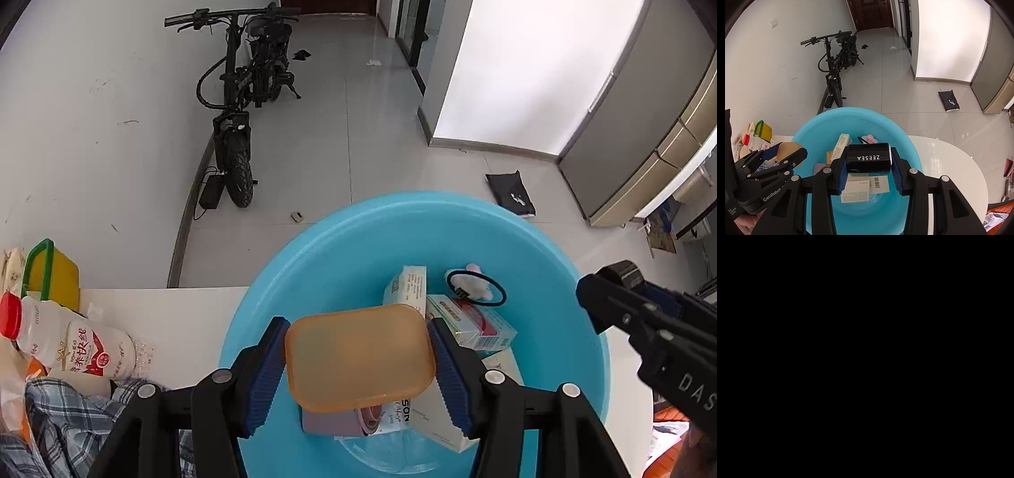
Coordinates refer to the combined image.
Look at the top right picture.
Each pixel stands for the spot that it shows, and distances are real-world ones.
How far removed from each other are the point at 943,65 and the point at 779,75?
176.8 centimetres

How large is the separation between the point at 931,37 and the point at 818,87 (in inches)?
58.18

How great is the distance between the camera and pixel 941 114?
1.029m

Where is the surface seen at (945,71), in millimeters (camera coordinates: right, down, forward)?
(990, -650, 1079)

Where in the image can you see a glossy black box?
(868, 159)

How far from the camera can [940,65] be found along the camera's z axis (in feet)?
3.392

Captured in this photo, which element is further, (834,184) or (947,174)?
(947,174)

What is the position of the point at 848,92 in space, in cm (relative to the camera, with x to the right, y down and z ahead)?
(-27.1, -39.3, 144.6)

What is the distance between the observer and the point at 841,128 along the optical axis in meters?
0.258

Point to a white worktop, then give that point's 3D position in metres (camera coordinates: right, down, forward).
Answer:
[951, 163], at (0.232, 0.118, 0.234)

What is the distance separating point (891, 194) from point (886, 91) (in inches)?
48.74

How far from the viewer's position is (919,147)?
0.277m

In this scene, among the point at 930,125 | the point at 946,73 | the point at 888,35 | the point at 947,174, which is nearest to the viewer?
the point at 947,174

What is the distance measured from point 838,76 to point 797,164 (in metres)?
1.120

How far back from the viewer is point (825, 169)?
75 millimetres

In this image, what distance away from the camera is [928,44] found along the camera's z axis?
0.835 m

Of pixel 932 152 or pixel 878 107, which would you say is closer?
pixel 932 152

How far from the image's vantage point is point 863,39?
7.640 feet

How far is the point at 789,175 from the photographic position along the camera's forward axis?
0.085 m
